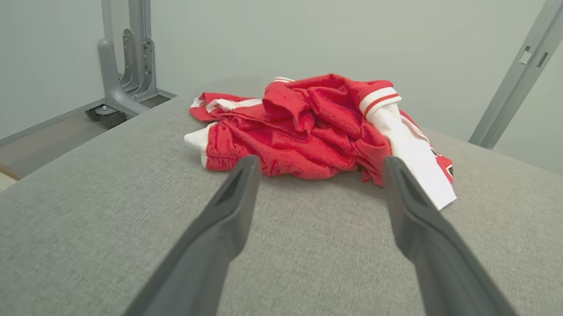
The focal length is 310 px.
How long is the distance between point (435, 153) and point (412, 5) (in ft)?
1.46

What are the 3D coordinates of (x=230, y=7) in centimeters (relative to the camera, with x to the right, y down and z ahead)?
(-13.6, -40.5, 82.1)

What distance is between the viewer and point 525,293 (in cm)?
23.1

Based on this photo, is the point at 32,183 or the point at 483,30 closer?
the point at 32,183

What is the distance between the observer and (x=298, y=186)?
299 millimetres

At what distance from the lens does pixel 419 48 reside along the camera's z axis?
27.19 inches

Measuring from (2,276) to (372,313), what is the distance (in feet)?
0.81

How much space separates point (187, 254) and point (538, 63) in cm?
84.1

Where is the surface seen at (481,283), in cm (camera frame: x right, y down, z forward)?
(4.2, 2.7, 6.1)

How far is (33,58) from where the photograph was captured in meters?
0.73

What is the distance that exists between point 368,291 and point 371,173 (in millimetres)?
116

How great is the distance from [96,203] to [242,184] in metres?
0.22

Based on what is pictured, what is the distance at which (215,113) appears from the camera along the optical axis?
33.2cm

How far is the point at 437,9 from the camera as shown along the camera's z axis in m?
0.64

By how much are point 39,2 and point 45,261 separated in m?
0.72

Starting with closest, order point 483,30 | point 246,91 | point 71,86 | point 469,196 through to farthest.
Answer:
1. point 469,196
2. point 246,91
3. point 483,30
4. point 71,86

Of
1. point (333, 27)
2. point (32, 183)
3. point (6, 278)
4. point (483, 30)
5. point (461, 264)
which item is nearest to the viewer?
point (461, 264)

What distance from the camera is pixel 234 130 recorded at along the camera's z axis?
0.30 metres

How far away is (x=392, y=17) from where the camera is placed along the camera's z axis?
681mm

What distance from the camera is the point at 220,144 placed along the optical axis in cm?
29.3

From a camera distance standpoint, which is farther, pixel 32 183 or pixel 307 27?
pixel 307 27

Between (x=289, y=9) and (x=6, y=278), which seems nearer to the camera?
(x=6, y=278)

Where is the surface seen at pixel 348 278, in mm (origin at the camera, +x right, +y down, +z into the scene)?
(51, 91, 230)
